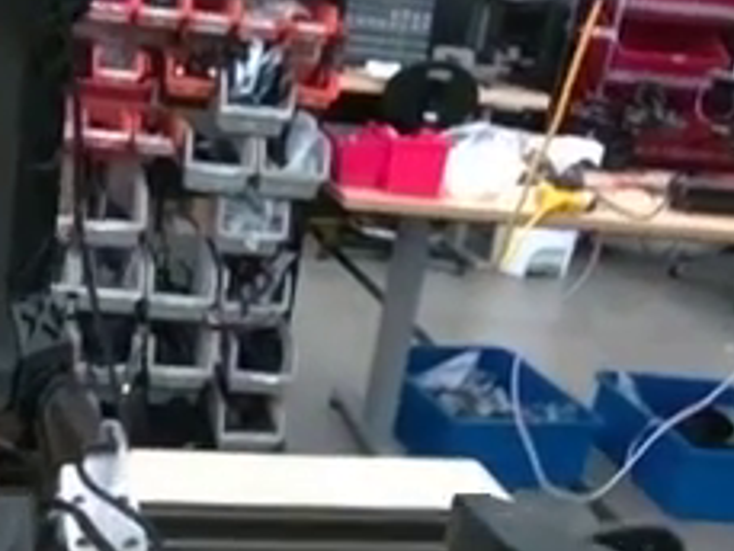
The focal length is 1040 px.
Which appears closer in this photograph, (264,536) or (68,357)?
(68,357)

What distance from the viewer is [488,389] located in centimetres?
295.8

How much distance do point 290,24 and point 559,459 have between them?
136.2cm

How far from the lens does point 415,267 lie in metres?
2.722

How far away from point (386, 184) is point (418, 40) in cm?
283.1

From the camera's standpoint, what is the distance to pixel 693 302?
4.557 m

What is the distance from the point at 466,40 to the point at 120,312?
10.949 feet

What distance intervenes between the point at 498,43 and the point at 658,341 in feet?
5.716

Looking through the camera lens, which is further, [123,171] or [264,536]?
[123,171]

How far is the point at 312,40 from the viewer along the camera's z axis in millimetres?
2230

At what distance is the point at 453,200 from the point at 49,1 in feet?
6.220

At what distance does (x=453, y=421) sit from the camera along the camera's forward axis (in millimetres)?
2721

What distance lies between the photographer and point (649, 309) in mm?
4351

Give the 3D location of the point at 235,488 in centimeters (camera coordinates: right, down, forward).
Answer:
(-9.7, 15.7, 75.1)

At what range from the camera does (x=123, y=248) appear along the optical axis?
2.190 m

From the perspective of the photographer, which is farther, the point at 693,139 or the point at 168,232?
the point at 693,139

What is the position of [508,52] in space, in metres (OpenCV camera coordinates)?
(0.603, -1.009, 5.053)

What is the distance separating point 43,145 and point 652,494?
2.522m

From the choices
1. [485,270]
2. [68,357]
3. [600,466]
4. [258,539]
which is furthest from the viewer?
[485,270]

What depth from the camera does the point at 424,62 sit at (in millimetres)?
4602

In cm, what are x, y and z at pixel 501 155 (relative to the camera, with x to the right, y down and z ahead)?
(28.1, -26.3, 244.3)

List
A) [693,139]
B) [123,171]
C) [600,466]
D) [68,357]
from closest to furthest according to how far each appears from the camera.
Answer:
[68,357] → [123,171] → [600,466] → [693,139]

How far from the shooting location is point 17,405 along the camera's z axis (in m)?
0.552
